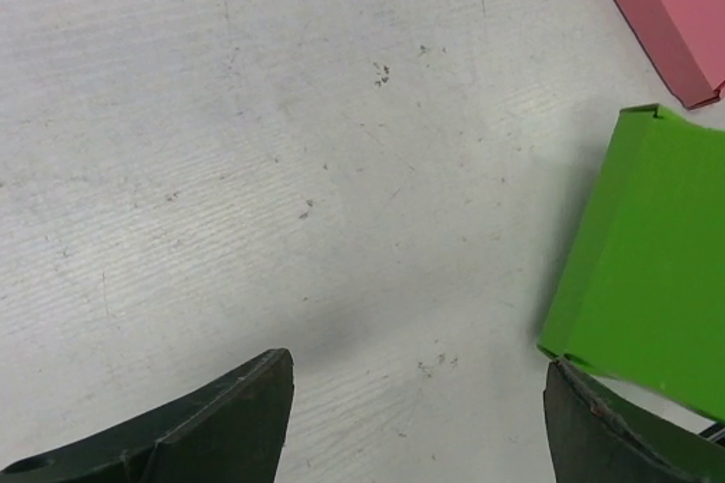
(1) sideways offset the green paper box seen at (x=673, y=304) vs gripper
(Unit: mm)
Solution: right 108 mm
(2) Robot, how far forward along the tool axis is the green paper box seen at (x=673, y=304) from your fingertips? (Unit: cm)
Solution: 7.2 cm
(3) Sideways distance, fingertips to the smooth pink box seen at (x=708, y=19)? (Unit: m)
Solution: right 0.157 m
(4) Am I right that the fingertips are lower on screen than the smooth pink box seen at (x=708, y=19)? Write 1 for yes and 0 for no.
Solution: 1
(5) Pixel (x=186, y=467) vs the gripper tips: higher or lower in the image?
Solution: lower
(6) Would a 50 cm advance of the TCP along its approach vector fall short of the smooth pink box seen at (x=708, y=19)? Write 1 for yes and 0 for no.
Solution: 0
